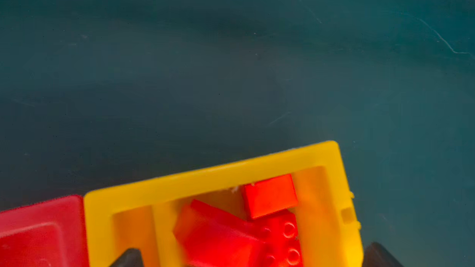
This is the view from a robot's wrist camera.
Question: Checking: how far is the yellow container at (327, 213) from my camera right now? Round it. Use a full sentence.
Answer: Relative to the camera, the yellow container sits at a depth of 13cm.

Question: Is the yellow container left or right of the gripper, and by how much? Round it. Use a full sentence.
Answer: In the left-right direction, the yellow container is displaced from the claw by 4cm right.

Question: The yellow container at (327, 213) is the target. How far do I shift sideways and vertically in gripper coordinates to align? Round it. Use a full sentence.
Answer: To line the gripper up with the yellow container at (327, 213) in its own frame, it should move 4cm right and 2cm down.

